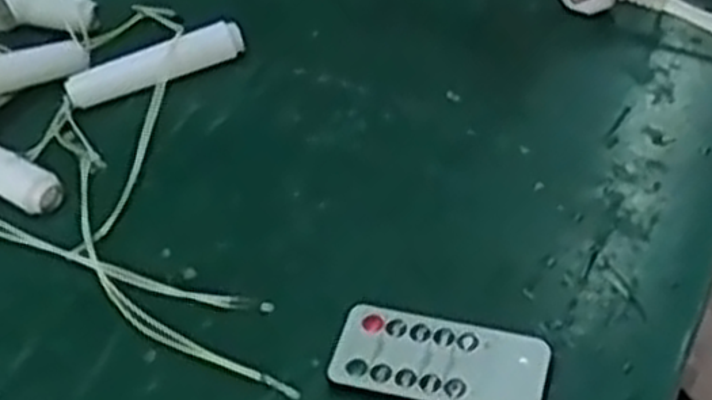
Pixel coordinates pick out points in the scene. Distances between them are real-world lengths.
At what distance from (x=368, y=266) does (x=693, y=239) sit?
0.144 metres

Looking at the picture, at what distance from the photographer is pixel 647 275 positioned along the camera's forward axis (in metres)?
0.452

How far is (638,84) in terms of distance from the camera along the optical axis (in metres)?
0.540

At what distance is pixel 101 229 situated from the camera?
0.501 meters

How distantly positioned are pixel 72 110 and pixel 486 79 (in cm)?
21.1

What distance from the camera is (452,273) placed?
0.466 metres

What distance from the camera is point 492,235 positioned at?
47.6cm

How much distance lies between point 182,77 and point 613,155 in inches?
8.81

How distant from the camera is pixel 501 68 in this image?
566 mm

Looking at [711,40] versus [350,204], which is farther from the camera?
[711,40]

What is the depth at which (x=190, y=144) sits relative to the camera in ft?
1.749

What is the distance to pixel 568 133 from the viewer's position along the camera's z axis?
51.8 centimetres

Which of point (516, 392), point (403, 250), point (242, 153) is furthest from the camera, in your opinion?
point (242, 153)

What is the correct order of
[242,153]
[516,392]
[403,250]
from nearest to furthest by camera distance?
1. [516,392]
2. [403,250]
3. [242,153]

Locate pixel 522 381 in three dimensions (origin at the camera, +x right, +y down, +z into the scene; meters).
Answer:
(0.065, 0.071, 0.416)

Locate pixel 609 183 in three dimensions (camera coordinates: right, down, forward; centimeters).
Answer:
(11.9, -0.7, 49.2)

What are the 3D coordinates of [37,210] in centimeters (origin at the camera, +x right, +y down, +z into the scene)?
(-14.4, 0.4, 50.4)

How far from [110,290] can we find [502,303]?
0.169 m

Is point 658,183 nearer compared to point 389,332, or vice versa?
point 389,332

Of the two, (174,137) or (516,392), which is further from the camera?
(174,137)

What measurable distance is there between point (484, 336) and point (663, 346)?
73mm

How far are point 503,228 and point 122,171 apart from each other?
185mm

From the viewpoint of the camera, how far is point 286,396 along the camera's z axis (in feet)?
1.405
